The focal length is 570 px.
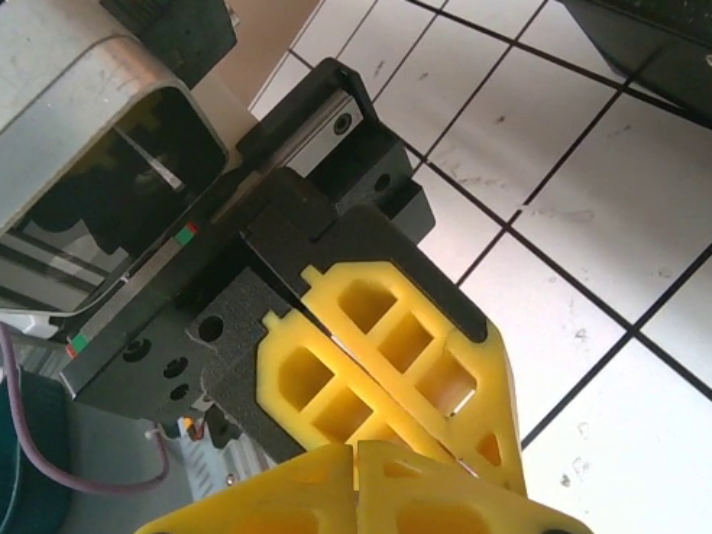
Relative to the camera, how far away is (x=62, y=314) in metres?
0.100

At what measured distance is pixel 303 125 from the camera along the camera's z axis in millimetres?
143

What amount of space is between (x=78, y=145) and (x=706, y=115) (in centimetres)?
29.1

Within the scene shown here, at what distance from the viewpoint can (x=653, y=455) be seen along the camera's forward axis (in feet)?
0.821

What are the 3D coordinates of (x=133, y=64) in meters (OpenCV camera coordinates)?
(-0.028, -0.026, 0.071)

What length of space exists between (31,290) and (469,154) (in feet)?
1.107

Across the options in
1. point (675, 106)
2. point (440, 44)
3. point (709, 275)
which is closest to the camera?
point (709, 275)

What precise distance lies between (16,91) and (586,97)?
332mm

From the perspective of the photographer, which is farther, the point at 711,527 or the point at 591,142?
the point at 591,142

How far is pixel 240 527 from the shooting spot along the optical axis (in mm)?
70

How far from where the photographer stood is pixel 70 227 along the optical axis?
0.282 feet

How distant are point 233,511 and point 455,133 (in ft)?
1.206

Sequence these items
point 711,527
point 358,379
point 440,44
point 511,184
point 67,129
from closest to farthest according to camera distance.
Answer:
1. point 67,129
2. point 358,379
3. point 711,527
4. point 511,184
5. point 440,44

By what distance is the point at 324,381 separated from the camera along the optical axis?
0.125m

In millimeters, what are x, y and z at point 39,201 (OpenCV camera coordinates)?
(-43, -9, 76)

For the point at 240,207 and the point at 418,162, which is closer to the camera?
the point at 240,207

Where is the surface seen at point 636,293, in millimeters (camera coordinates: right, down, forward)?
(136, 13, 279)

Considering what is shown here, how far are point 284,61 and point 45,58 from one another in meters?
0.608

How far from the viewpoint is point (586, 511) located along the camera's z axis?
10.27 inches

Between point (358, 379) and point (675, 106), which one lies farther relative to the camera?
point (675, 106)

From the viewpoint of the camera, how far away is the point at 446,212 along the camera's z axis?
1.265 ft

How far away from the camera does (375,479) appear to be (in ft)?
0.248

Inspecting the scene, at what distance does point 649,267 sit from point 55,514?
620 millimetres
